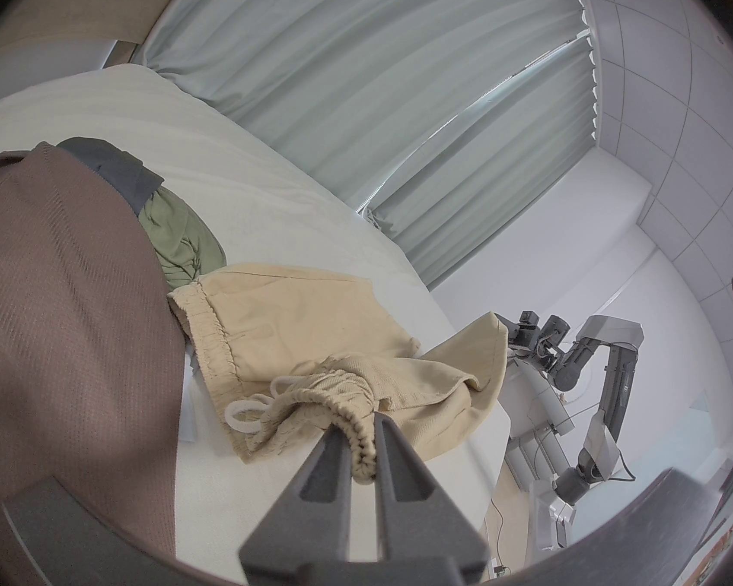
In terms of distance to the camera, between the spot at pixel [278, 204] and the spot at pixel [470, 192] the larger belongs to the spot at pixel [470, 192].
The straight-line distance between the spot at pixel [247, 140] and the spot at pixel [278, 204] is nineteen inches.
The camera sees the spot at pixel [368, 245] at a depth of thirty-eight inches.
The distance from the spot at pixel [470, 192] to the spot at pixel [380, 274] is fifty-two inches.
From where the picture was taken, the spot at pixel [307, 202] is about twenty-eight inches away.
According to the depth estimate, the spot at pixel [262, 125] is thirty-three inches from the camera.
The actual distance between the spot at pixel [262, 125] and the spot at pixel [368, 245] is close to thirty inches.
